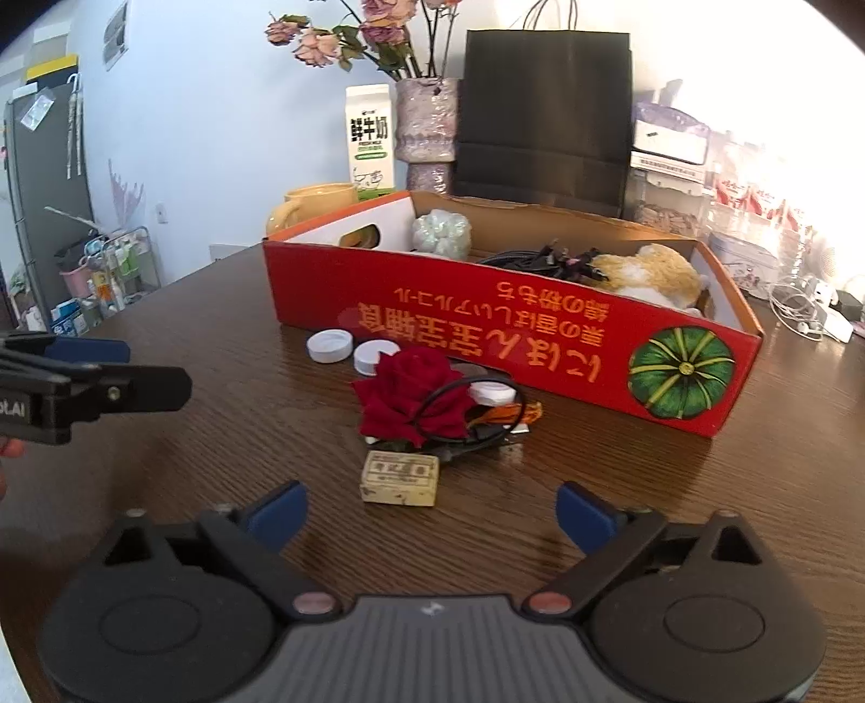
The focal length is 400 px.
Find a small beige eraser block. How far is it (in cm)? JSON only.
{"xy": [394, 479], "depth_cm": 16.4}
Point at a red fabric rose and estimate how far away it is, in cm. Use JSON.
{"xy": [406, 377], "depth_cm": 18.4}
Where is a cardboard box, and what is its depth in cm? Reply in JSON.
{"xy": [574, 340], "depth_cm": 20.3}
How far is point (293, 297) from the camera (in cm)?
27.9
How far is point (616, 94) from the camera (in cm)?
38.2
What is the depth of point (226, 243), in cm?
112.0
